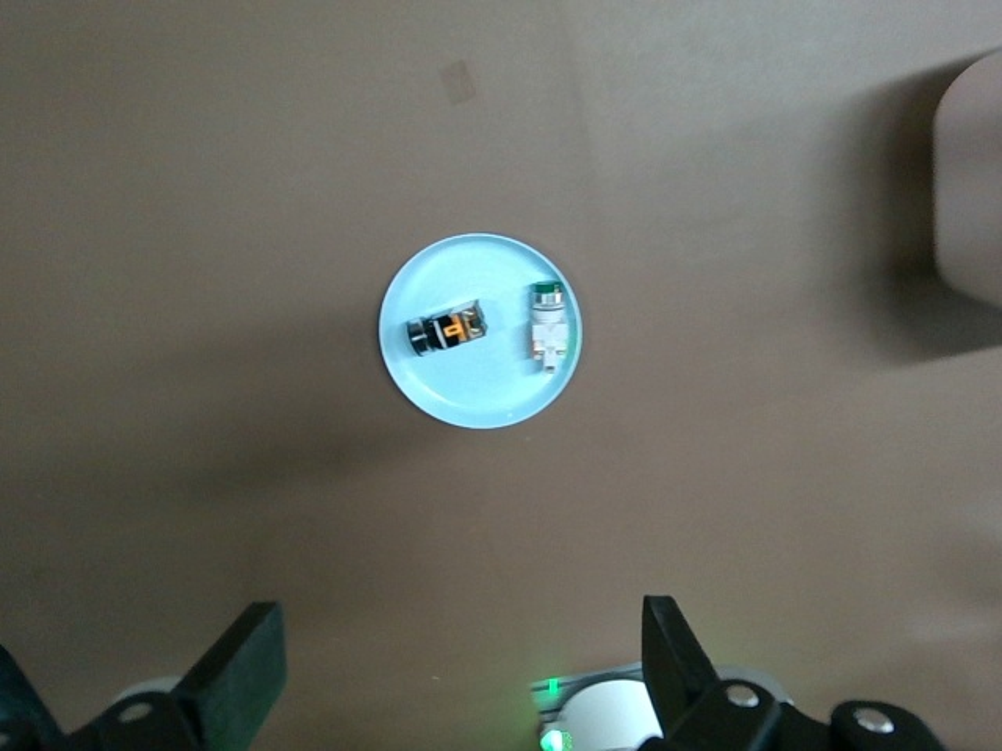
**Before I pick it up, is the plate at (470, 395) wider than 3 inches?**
yes

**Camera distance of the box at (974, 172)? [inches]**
17.6 inches

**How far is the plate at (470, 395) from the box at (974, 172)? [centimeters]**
44.4 centimeters

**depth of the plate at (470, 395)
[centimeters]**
59.4 centimeters

